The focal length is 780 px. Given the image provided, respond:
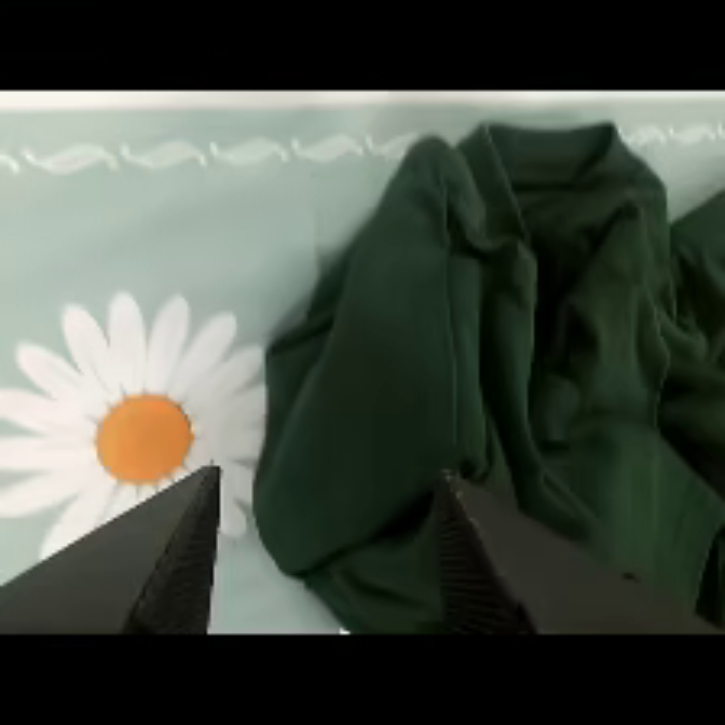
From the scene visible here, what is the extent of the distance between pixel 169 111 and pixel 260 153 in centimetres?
3.9

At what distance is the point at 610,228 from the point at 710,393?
0.106m

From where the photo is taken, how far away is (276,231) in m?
0.326

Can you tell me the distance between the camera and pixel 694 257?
0.407 m

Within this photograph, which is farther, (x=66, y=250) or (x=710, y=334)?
(x=710, y=334)

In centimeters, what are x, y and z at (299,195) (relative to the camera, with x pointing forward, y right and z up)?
(32.8, -1.6, 7.6)

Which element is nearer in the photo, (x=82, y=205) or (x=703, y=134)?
(x=82, y=205)

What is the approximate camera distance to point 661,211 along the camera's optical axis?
1.262ft

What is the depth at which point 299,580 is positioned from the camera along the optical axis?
34.6 cm

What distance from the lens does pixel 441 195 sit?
13.00 inches

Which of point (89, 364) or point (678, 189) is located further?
point (678, 189)

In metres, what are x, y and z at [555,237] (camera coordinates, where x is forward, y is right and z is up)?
(0.373, 0.104, 0.066)

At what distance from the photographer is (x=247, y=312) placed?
32.3cm

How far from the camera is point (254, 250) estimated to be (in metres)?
0.322

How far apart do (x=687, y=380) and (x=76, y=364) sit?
30.1 cm

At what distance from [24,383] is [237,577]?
0.394 ft

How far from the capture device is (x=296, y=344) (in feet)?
1.080

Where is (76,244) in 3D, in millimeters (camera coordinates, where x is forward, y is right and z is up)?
(294, -99, 50)

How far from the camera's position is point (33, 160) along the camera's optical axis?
28.6 centimetres

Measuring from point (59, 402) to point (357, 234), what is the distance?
0.143 metres

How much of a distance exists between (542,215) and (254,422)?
171mm
